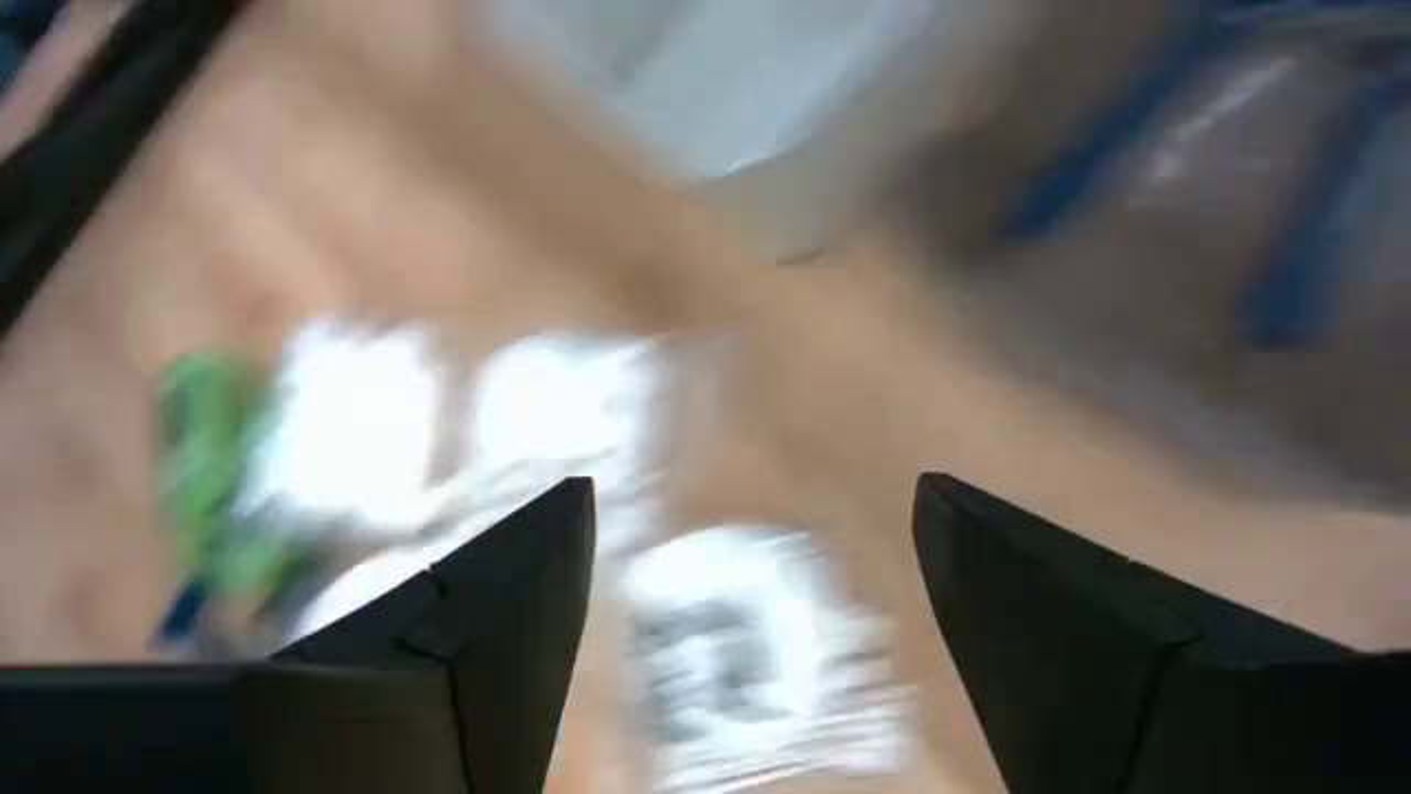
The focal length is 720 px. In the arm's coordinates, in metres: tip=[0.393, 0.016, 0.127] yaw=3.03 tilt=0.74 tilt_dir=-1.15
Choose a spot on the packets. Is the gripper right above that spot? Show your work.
Packets: pixel (739, 640)
Spot straight below the gripper: (913, 552)
Error right in the image ≈ -0.046 m
Error up in the image ≈ -0.026 m
Image right, in the arm's axes = (cos(yaw), sin(yaw)) = (cos(3.03), sin(3.03)) = (-0.994, 0.111)
Image up, in the arm's axes = (-sin(yaw), cos(yaw)) = (-0.111, -0.994)
Move = error right × image right + error up × image up = -0.046 × (-0.994, 0.111) + (-0.026) × (-0.111, -0.994) = (0.049, 0.021) m
New position = tip + move = (0.393, 0.016) + (0.049, 0.021) = (0.442, 0.037) m
Length of the move = √(0.049² + 0.021²) = 0.053 m
Lined up (within 0.02 m)? 0.053 ≥ 0.02, so no
